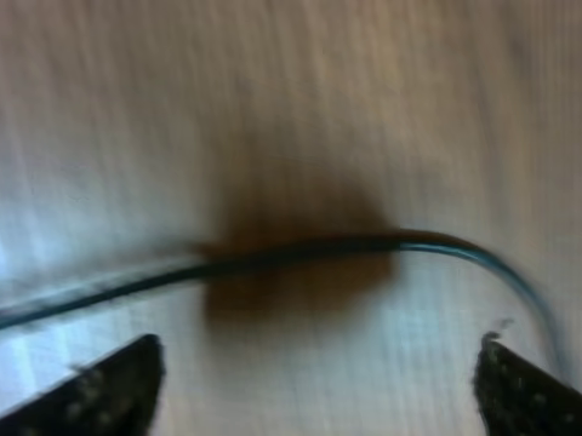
Prompt: What's the distance between the point at (283,161) and the point at (147,403)? I need it in cm. A rough figure will do.
Response: Approx. 7 centimeters.

Prompt: Range to the point at (238,188)? I need it in cm. A rough figure will do.
Response: Approx. 11 centimeters.

Prompt: Which object lies further away from the lens, the point at (235,386) or the point at (147,403)?
Response: The point at (235,386).

Prompt: camera to the point at (378,196) distance pls
I need it in cm. A rough figure will do.
Response: Approx. 12 centimeters.

